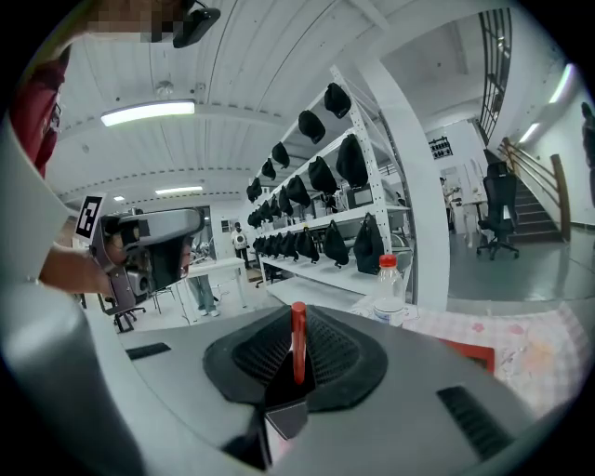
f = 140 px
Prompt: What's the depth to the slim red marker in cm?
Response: Somewhere near 10 centimeters.

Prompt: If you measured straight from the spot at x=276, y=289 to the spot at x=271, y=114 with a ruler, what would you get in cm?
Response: ~284 centimeters

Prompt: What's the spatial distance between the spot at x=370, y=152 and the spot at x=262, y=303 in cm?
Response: Best guess: 232 centimeters.

